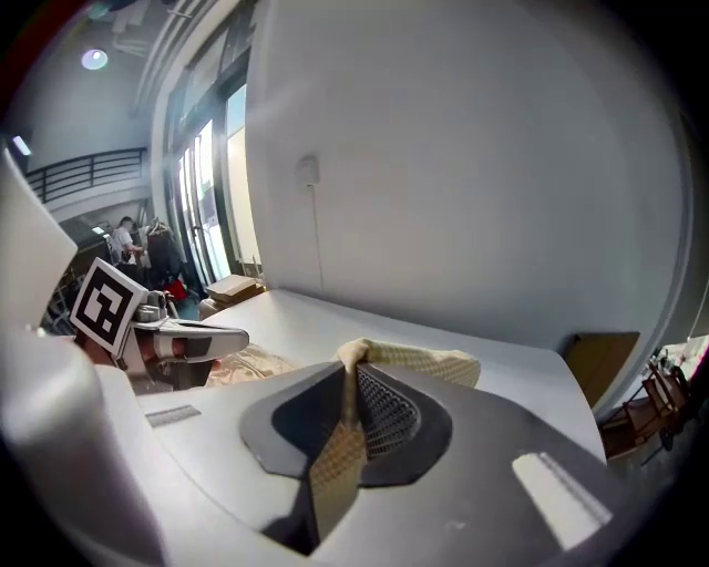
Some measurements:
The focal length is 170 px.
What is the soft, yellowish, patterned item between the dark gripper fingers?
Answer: It is a piece of checked cloth.
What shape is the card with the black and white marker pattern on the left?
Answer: It is square.
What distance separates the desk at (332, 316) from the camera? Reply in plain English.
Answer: Roughly 580 mm.
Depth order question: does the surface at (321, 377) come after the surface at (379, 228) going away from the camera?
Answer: No.
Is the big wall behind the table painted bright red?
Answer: No, the wall behind the table is a plain pale grey or white.
